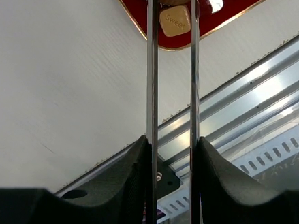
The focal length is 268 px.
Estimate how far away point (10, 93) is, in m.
0.272
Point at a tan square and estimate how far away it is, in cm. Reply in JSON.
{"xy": [174, 20], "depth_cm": 22.6}
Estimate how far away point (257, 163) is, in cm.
32.5
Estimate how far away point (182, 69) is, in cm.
26.3
